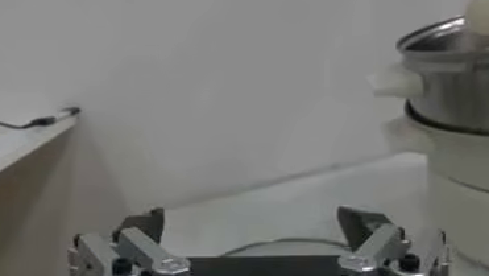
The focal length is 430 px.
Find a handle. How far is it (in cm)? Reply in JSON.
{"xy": [397, 83], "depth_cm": 42.7}
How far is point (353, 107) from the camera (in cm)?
72.6
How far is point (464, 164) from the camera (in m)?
0.39
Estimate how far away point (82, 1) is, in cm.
72.2
